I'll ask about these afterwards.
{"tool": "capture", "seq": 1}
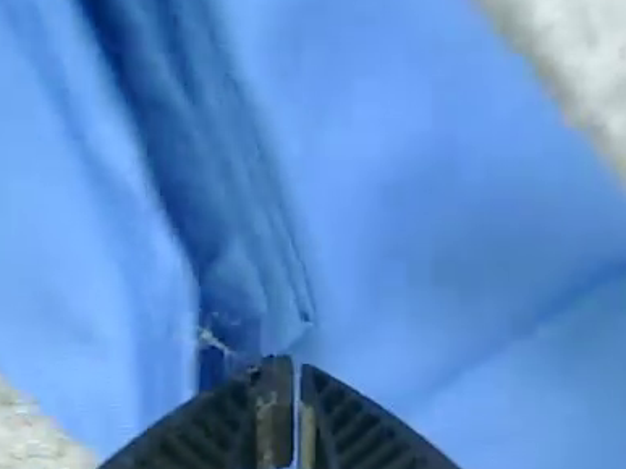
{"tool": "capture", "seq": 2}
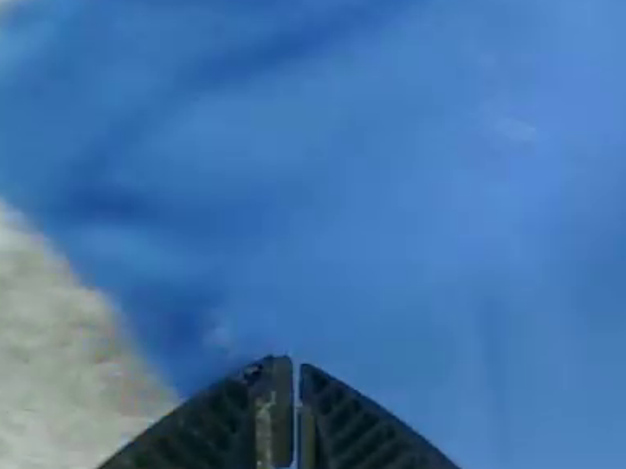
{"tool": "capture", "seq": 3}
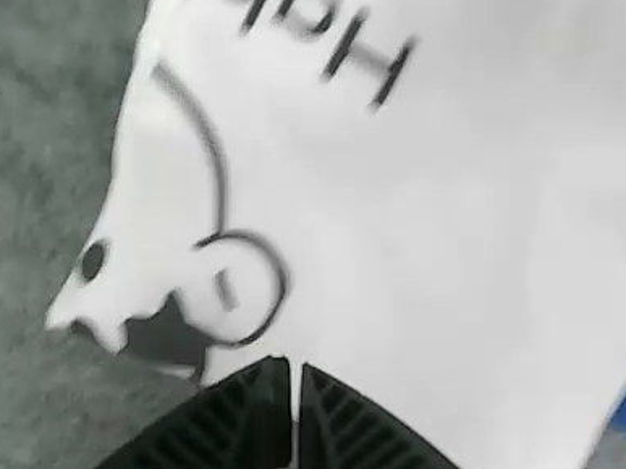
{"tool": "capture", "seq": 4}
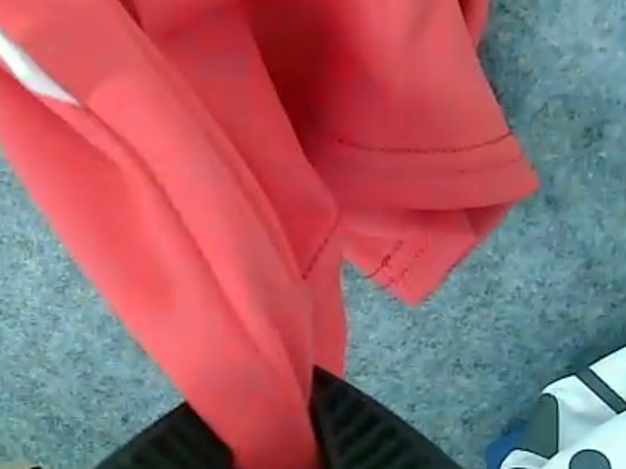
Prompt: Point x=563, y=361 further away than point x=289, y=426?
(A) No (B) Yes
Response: (B)

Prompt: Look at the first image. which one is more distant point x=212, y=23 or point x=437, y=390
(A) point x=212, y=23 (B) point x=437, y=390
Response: (B)

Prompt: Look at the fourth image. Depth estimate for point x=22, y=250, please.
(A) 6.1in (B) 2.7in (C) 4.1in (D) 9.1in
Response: (D)

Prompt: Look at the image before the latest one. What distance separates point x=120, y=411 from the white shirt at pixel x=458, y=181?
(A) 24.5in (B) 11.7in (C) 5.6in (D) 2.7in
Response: (C)

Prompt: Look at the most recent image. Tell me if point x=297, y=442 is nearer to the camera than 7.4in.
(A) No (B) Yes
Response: (B)

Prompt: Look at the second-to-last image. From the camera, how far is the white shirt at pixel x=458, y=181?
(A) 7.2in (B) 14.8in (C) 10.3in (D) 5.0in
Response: (A)

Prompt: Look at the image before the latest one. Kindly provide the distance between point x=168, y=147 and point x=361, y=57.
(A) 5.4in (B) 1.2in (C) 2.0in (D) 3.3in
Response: (C)

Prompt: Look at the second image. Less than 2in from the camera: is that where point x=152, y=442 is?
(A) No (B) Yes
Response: (A)

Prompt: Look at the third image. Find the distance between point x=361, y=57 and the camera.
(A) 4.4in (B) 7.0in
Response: (B)

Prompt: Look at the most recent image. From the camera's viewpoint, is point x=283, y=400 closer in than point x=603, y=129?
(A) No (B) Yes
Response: (B)

